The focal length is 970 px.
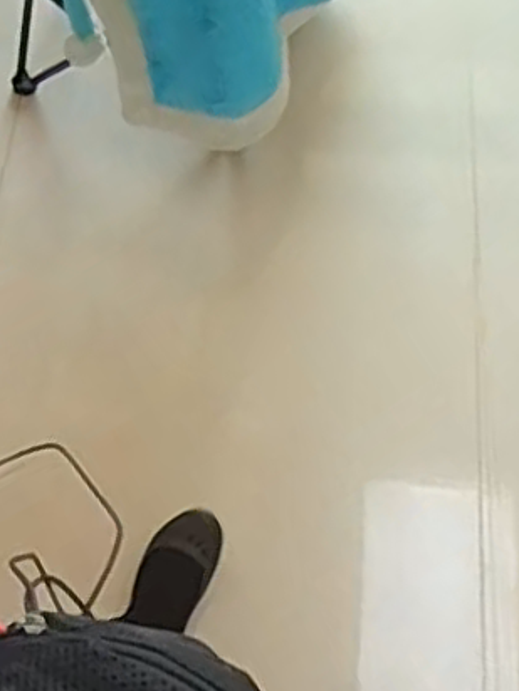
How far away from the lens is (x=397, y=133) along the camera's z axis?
8.086 feet

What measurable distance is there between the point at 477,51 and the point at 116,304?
1127 mm

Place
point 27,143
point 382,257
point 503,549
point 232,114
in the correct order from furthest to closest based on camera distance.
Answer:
point 382,257 > point 503,549 > point 27,143 > point 232,114

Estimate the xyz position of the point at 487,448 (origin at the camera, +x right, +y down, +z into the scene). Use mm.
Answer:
(437, 195, 1900)

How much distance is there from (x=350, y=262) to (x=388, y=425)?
0.443m

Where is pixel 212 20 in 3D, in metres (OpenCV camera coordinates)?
(-0.064, -0.440, 1.280)

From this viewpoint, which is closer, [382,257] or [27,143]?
[27,143]

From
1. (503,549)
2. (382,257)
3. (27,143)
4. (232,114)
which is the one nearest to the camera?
(232,114)

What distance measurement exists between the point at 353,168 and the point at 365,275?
0.940 ft

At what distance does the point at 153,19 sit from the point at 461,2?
1.213m

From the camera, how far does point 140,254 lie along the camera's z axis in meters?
1.786

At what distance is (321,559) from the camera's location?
2504 mm

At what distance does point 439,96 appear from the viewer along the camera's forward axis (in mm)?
2382

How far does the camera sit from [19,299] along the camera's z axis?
1.766 meters

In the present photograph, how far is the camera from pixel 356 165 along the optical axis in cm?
251.9

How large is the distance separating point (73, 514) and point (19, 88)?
3.154 feet

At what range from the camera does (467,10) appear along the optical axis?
2.267 m

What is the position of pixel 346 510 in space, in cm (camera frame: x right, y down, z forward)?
(22.5, 42.9, 257.7)

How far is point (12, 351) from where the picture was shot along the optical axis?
1.832 meters

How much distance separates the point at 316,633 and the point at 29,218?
4.337 feet

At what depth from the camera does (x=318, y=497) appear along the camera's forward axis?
2.570 meters

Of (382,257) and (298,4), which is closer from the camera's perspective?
(298,4)
